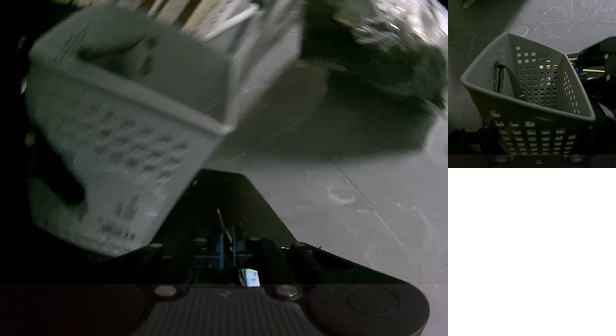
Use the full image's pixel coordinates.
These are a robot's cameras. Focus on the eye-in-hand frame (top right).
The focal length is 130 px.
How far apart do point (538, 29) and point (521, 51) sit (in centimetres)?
29.9

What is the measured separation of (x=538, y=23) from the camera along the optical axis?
1.319 feet

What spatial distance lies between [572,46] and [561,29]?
0.312 feet

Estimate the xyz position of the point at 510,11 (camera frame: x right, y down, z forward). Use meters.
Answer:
(-0.069, -0.227, 0.349)

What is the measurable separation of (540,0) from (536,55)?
31.4cm

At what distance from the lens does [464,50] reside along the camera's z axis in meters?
0.359

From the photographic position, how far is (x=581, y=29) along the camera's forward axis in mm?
470

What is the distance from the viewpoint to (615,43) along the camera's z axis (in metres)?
0.168

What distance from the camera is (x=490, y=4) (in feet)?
1.028

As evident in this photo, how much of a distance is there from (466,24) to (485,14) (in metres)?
0.063

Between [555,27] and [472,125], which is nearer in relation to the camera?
[555,27]

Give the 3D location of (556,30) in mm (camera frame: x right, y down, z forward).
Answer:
(88, -200, 438)

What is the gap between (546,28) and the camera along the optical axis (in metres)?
0.422

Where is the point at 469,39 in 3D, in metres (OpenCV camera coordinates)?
(-0.198, -0.142, 0.348)

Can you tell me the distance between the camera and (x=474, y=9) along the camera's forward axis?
11.97 inches

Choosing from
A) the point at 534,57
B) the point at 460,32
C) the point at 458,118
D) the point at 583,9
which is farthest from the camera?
the point at 458,118

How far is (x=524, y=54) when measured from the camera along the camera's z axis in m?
0.158

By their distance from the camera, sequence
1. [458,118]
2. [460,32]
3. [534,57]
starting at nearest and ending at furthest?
1. [534,57]
2. [460,32]
3. [458,118]

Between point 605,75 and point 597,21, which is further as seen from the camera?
point 597,21

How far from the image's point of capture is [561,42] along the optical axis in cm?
47.4

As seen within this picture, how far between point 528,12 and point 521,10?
0.075ft

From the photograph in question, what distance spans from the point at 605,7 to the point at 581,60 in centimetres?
47.5

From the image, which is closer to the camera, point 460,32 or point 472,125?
point 460,32
